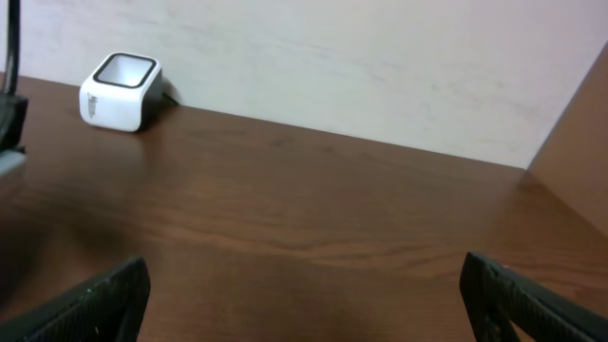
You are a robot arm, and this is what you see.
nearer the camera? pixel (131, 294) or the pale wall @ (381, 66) pixel (131, 294)
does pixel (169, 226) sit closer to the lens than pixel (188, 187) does yes
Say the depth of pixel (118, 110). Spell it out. four hundred forty-six millimetres
